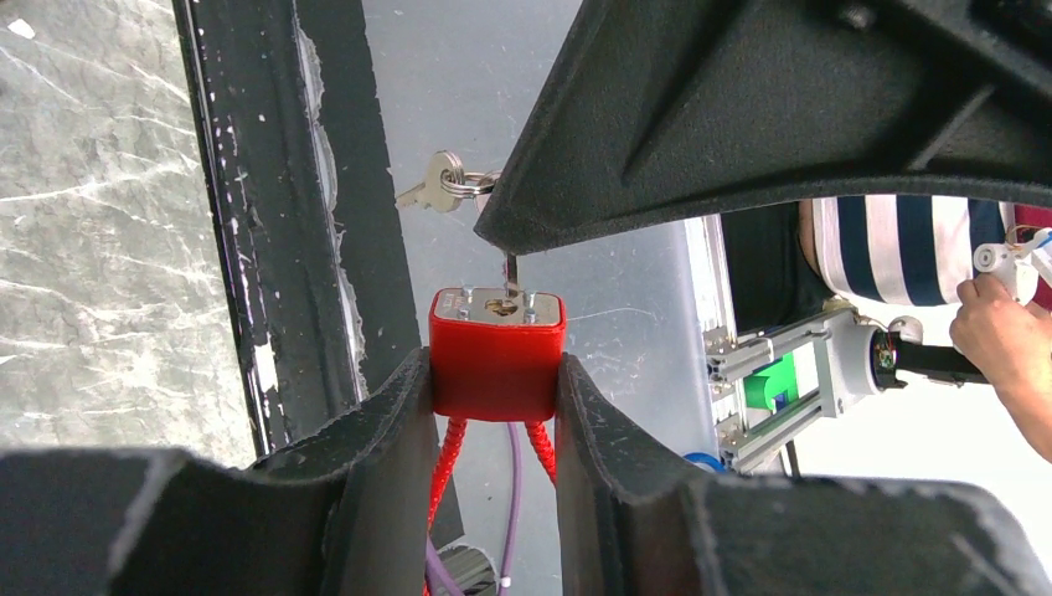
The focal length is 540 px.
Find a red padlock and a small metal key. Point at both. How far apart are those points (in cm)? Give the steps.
Red padlock: at (498, 332), depth ≈ 12.8 cm
Small metal key: at (426, 195), depth ≈ 12.9 cm
Offset across the image ≈ 3.7 cm
Depth offset = 12.9 - 12.8 = 0.1 cm
Distance = sqrt(offset across the image^2 + depth offset^2) = sqrt(3.7^2 + 0.1^2) = 3.7 cm
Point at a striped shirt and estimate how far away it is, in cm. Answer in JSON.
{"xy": [896, 241], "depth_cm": 75.7}
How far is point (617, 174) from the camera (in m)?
0.11
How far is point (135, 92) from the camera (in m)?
0.31
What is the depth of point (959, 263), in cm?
72.7
